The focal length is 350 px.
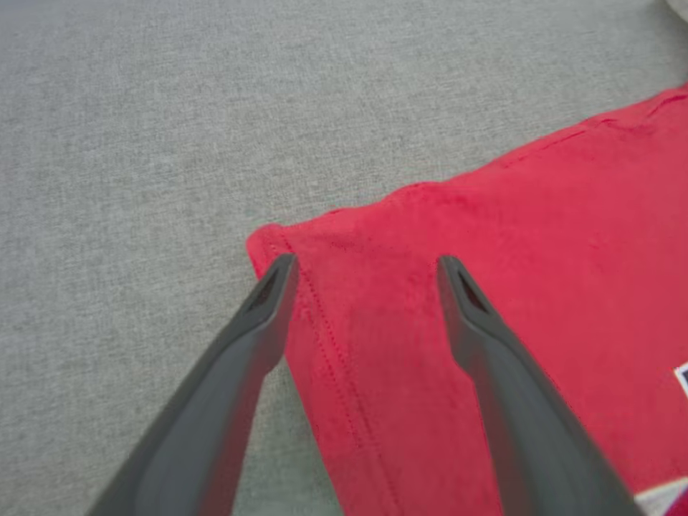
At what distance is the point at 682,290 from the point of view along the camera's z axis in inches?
5.81

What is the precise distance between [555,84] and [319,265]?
15.8cm

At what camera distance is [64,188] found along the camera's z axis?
0.150m

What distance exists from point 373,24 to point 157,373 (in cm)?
19.9

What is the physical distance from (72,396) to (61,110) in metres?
0.130

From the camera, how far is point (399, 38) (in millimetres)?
183

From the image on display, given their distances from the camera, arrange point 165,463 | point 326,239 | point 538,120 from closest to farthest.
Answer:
point 165,463, point 326,239, point 538,120

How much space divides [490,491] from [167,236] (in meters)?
0.158

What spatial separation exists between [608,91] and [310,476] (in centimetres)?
23.5

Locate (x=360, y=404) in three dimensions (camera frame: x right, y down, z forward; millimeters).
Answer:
(6, 55, 132)

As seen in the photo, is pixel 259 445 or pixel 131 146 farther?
pixel 131 146

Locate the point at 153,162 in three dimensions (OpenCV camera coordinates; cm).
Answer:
(-8.4, -4.2, 15.5)

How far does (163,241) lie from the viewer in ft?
0.475

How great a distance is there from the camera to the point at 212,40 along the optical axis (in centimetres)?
17.9

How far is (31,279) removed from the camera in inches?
5.49

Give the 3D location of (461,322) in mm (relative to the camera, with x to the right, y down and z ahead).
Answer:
(28, 15, 82)

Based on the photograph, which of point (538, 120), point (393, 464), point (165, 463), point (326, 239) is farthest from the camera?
point (538, 120)

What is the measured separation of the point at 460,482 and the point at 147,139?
0.629 feet

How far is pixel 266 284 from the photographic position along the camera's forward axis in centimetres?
9.1

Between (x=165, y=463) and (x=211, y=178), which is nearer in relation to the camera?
(x=165, y=463)

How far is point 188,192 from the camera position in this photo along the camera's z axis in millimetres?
151

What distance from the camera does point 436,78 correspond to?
0.572 ft

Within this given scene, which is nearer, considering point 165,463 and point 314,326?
point 165,463
